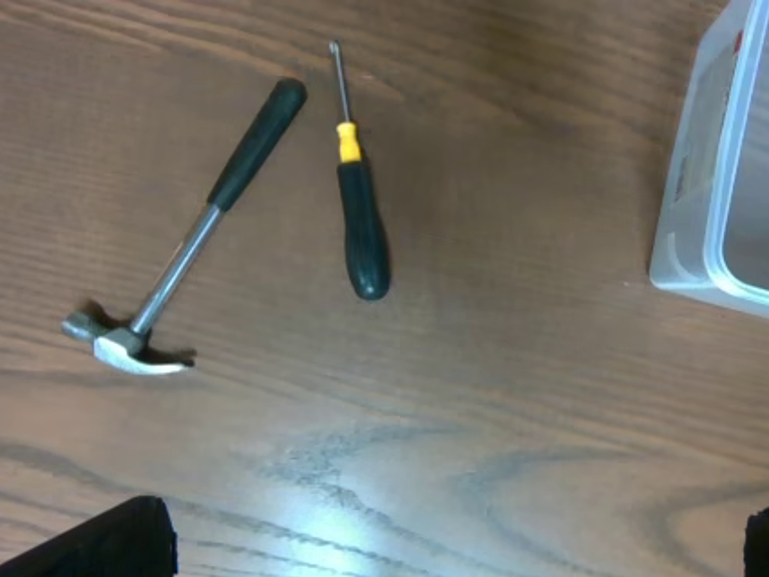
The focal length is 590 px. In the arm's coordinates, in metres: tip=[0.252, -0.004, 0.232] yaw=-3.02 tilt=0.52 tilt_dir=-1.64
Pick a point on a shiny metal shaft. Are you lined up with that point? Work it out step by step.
Shiny metal shaft: at (190, 246)
Spot straight below the gripper: (414, 406)
Offset right in the picture: about -0.125 m
Offset up in the picture: about 0.088 m
Picture right, in the arm's axes = (cos(yaw), sin(yaw)) = (cos(-3.02), sin(-3.02)) = (-0.993, -0.121)
Picture up, in the arm's axes = (-sin(yaw), cos(yaw)) = (0.121, -0.993)
Move = offset right * picture right + offset up * picture up = -0.125 * (-0.993, -0.121) + 0.088 * (0.121, -0.993) = (0.135, -0.072) m
Goal = tip + move = (0.252, -0.004) + (0.135, -0.072) = (0.387, -0.076) m
Length of the move = sqrt(0.135^2 + (-0.072)^2) = 0.153 m
Lined up (within 0.02 m)? 0.153 >= 0.02, so no
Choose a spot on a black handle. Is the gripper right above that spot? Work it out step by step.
Black handle: at (286, 98)
Spot straight below the gripper: (414, 406)
Offset right in the picture: about -0.074 m
Offset up in the picture: about 0.171 m
Picture right, in the arm's axes = (cos(yaw), sin(yaw)) = (cos(-3.02), sin(-3.02)) = (-0.993, -0.121)
Picture up, in the arm's axes = (-sin(yaw), cos(yaw)) = (0.121, -0.993)
Move = offset right * picture right + offset up * picture up = -0.074 * (-0.993, -0.121) + 0.171 * (0.121, -0.993) = (0.094, -0.161) m
Goal = tip + move = (0.252, -0.004) + (0.094, -0.161) = (0.346, -0.165) m
Length of the move = sqrt(0.094^2 + (-0.161)^2) = 0.186 m
Lined up (within 0.02 m)? 0.186 >= 0.02, so no
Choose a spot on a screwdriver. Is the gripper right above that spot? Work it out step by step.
Screwdriver: at (368, 246)
Spot straight below the gripper: (414, 406)
Offset right in the picture: about -0.027 m
Offset up in the picture: about 0.089 m
Picture right, in the arm's axes = (cos(yaw), sin(yaw)) = (cos(-3.02), sin(-3.02)) = (-0.993, -0.121)
Picture up, in the arm's axes = (-sin(yaw), cos(yaw)) = (0.121, -0.993)
Move = offset right * picture right + offset up * picture up = -0.027 * (-0.993, -0.121) + 0.089 * (0.121, -0.993) = (0.038, -0.085) m
Goal = tip + move = (0.252, -0.004) + (0.038, -0.085) = (0.290, -0.089) m
Length of the move = sqrt(0.038^2 + (-0.085)^2) = 0.093 m
Lined up (within 0.02 m)? 0.093 >= 0.02, so no
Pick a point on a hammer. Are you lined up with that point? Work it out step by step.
Hammer: at (118, 337)
Spot straight below the gripper: (414, 406)
Offset right in the picture: about -0.159 m
Offset up in the picture: about 0.038 m
Picture right, in the arm's axes = (cos(yaw), sin(yaw)) = (cos(-3.02), sin(-3.02)) = (-0.993, -0.121)
Picture up, in the arm's axes = (-sin(yaw), cos(yaw)) = (0.121, -0.993)
Move = offset right * picture right + offset up * picture up = -0.159 * (-0.993, -0.121) + 0.038 * (0.121, -0.993) = (0.162, -0.018) m
Goal = tip + move = (0.252, -0.004) + (0.162, -0.018) = (0.414, -0.022) m
Length of the move = sqrt(0.162^2 + (-0.018)^2) = 0.163 m
Lined up (within 0.02 m)? 0.163 >= 0.02, so no
